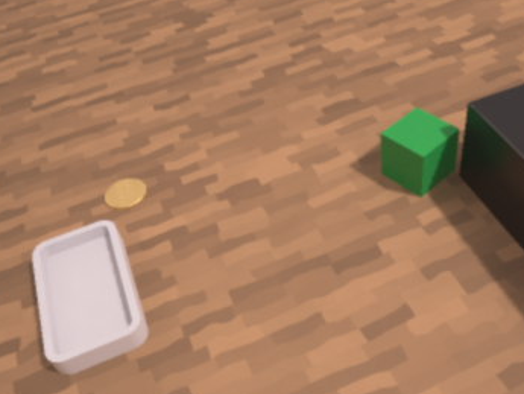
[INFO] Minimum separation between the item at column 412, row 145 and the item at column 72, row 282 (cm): 15
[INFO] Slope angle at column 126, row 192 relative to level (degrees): 0
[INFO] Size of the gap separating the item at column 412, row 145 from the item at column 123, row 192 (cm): 14
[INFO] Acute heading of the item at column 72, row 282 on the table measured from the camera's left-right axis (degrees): 70
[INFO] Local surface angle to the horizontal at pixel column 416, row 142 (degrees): 1
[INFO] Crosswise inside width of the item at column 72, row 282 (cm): 4
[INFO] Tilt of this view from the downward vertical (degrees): 46
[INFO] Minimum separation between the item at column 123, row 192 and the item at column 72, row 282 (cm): 2
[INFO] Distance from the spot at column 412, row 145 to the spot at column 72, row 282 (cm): 19
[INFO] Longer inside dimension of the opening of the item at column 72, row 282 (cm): 7
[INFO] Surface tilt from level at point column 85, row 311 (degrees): 0
